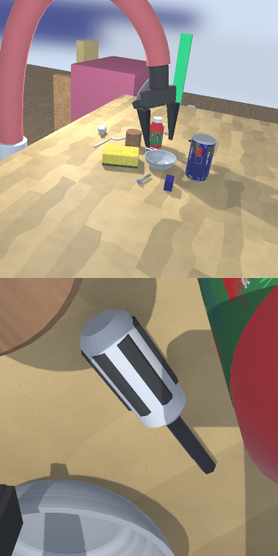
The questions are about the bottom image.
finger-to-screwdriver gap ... 4.0 cm
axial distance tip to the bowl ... 4.4 cm
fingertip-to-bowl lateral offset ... Left: 4.1 cm
